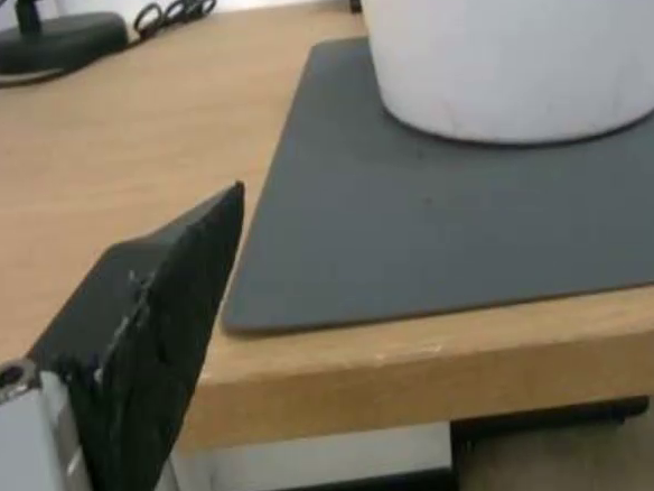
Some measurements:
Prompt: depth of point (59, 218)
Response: About 340 mm.

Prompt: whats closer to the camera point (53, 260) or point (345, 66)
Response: Point (53, 260).

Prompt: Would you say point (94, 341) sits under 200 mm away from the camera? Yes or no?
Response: Yes.

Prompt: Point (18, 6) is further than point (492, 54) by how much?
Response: About 398 mm.

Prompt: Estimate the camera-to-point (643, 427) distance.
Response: About 1150 mm.

